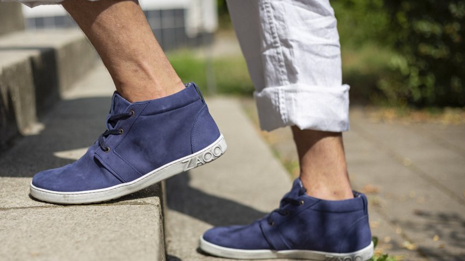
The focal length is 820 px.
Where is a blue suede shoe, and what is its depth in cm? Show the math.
Position in the image: (137, 150)
Edges: (34, 196), (209, 116)
Size in the image = sqrt((209 - 34)^2 + (196 - 116)^2) = 192 px
Real size ≈ 29.5 cm
Distance = focal length * real size / size in the image = 820 * 29.5 / 192 = 126.0 cm
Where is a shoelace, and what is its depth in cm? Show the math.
Position in the image: (111, 128)
Edges: (100, 146), (130, 110)
Size in the image = sqrt((130 - 100)^2 + (146 - 110)^2) = 47 px
Real size ≈ 7.3 cm
Distance = focal length * real size / size in the image = 820 * 7.3 / 47 = 127.4 cm
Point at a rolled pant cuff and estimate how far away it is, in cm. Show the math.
Position in the image: (303, 107)
Edges: (256, 105), (347, 109)
Size in the image = sqrt((347 - 256)^2 + (109 - 105)^2) = 91 px
Real size ≈ 14.6 cm
Distance = focal length * real size / size in the image = 820 * 14.6 / 91 = 131.6 cm
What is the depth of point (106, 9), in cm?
119.8
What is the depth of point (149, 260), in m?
1.03
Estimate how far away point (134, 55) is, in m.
1.22
